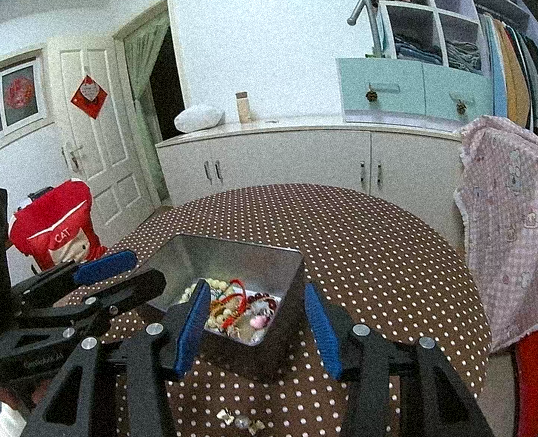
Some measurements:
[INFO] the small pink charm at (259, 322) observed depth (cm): 19.5
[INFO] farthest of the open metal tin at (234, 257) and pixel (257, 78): pixel (257, 78)
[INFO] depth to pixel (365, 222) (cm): 33.2
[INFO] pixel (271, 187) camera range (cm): 49.6
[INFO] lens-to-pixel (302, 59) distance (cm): 110.4
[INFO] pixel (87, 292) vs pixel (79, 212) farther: pixel (79, 212)
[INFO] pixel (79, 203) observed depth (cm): 77.0
